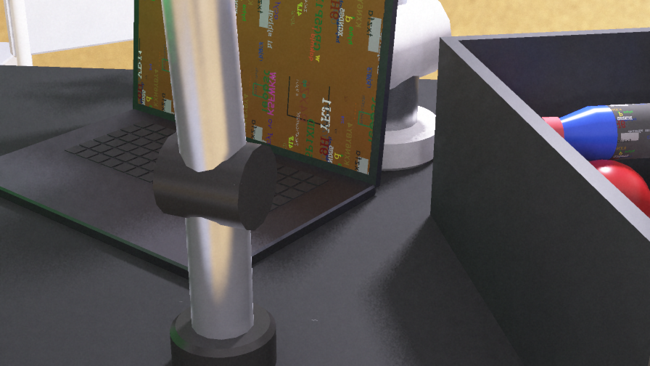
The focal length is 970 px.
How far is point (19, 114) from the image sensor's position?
3.769ft

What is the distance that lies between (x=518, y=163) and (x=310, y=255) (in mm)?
231

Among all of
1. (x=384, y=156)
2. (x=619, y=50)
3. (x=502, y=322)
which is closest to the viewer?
(x=502, y=322)

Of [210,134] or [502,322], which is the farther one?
[502,322]

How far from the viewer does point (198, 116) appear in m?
0.585

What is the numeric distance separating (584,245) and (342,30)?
16.39 inches

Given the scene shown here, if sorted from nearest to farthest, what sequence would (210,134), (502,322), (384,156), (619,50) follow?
1. (210,134)
2. (502,322)
3. (619,50)
4. (384,156)

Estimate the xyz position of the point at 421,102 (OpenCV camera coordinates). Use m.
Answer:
(0.119, -0.099, 1.193)

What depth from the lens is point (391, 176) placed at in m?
0.987

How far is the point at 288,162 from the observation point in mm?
990

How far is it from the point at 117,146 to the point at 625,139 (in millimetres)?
523

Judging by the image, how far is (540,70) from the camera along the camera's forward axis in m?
0.855

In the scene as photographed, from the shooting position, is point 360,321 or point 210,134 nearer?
point 210,134

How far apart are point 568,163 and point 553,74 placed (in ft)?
0.943

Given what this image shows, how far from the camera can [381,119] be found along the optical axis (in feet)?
3.014

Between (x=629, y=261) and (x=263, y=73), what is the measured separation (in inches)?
21.62

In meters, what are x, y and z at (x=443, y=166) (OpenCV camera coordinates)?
(0.104, -0.014, 0.854)

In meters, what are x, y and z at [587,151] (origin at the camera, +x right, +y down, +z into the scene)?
(0.209, -0.025, 0.773)

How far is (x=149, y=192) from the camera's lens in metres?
0.923

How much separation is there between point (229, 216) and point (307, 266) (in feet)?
0.737

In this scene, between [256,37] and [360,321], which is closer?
[360,321]

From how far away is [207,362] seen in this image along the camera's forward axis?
0.645 meters

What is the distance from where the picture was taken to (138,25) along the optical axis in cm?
109.5
